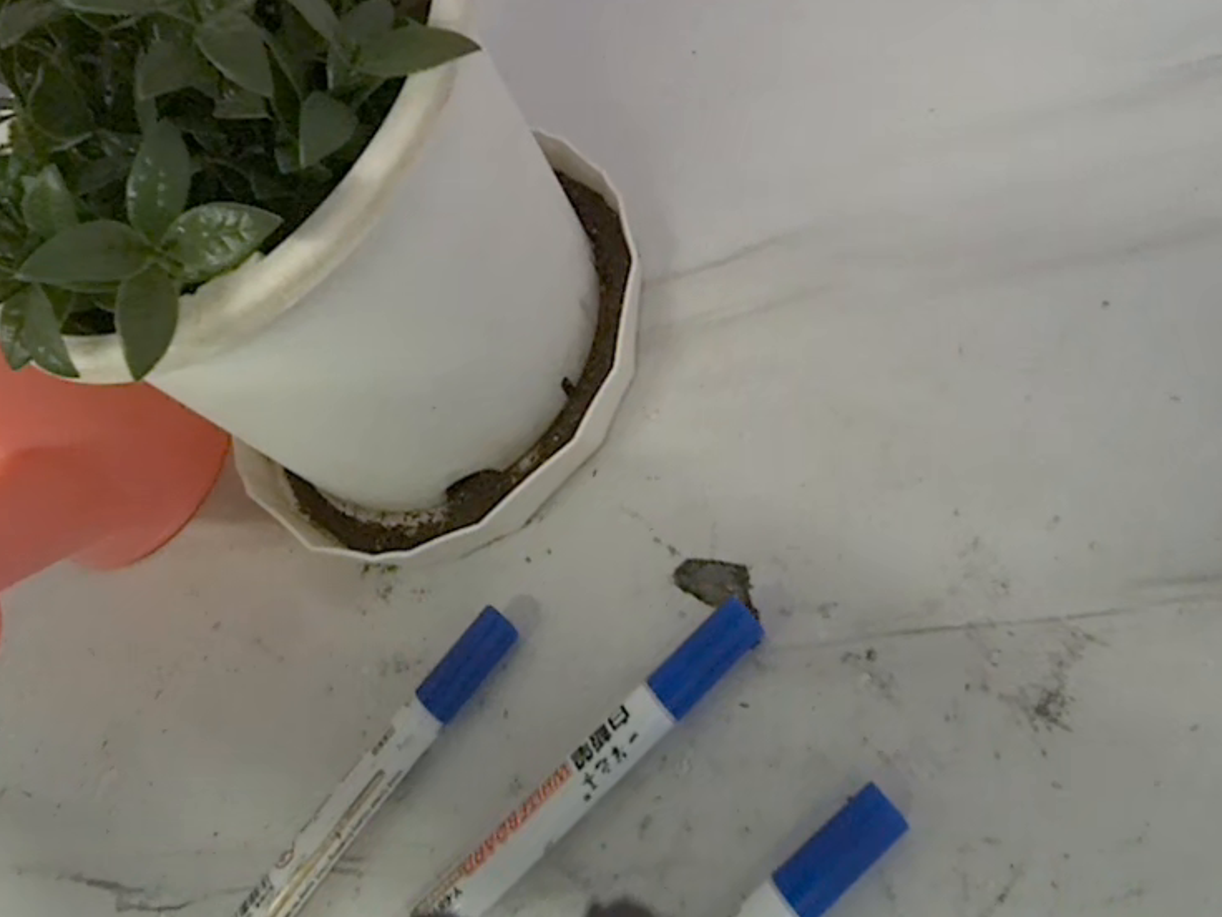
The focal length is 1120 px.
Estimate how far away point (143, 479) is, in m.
0.396
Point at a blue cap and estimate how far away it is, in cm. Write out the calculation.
Pixel: (822, 871)
Endpoints: (787, 905), (890, 801)
Apparent size = sqrt((890 - 787)^2 + (905 - 801)^2) = 146 px
True size ≈ 3.4 cm
Distance = focal length * true size / apparent size = 1120 * 3.4 / 146 = 26.1 cm
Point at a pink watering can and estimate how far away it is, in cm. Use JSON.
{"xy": [80, 469], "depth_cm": 36.9}
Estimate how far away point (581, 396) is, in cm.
37.0
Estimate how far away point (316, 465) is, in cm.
35.1
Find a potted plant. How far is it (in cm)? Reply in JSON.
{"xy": [234, 165], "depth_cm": 27.5}
